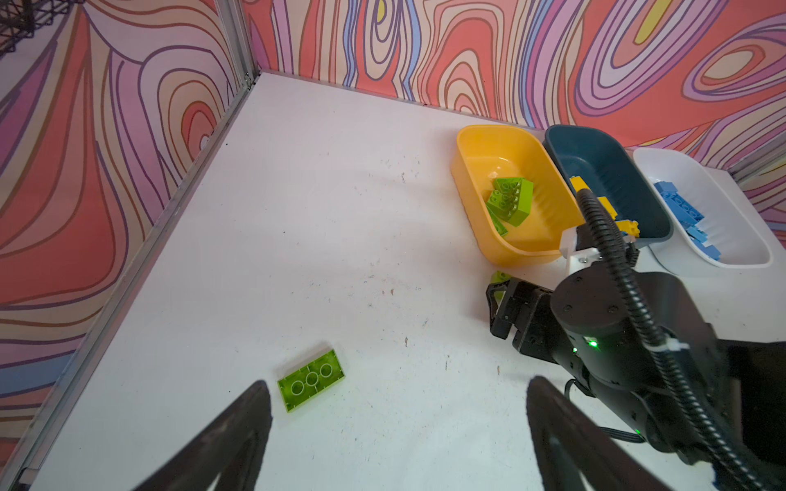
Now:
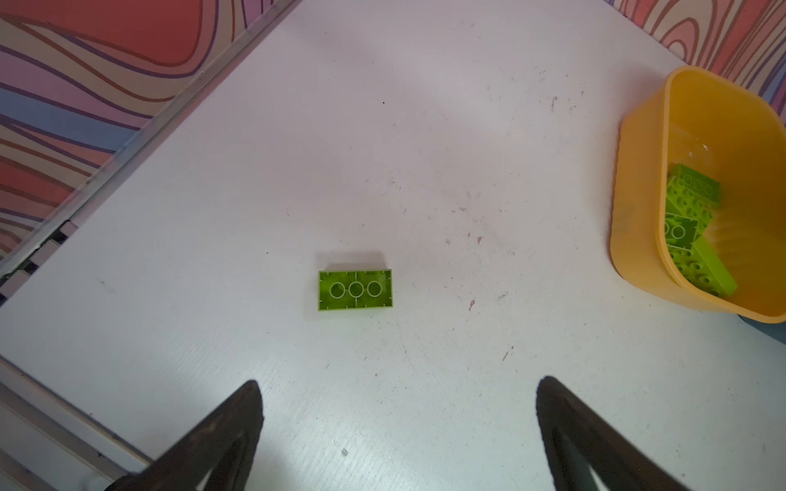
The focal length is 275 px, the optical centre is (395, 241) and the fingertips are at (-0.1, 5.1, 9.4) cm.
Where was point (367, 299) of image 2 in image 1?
[323, 381]
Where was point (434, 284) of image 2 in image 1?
[372, 341]
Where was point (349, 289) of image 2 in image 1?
[306, 382]
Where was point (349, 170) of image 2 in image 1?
[275, 291]
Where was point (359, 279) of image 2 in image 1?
[312, 369]
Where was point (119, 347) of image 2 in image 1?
out of view
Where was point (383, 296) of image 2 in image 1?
[335, 372]
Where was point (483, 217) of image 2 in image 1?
[388, 275]
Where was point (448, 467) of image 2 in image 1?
[441, 479]
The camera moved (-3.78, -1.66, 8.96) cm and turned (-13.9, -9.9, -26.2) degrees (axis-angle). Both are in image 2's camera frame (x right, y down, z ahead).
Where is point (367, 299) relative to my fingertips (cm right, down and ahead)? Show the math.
In image 1: (323, 381)
Lens distortion: small, but non-square pixels can throw off triangulation
Depth by eye ≈ 24.1 cm
Right of the camera ≈ -2.5 cm
Down from the camera ≈ 4.8 cm
Offset = (right, down, depth) - fingertips = (-2.5, 4.8, 24.1) - (-0.1, 5.1, 9.4) = (-2.4, -0.3, 14.7) cm
Would the fingertips close on that exact spot? no
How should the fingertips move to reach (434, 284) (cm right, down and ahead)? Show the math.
In image 1: (372, 341)
Lens distortion: small, but non-square pixels can throw off triangulation
Depth by eye ≈ 27.4 cm
Right of the camera ≈ 3.9 cm
Down from the camera ≈ 4.1 cm
Offset = (right, down, depth) - fingertips = (3.9, 4.1, 27.4) - (-0.1, 5.1, 9.4) = (4.0, -1.0, 18.0) cm
Would the fingertips close on that exact spot? no
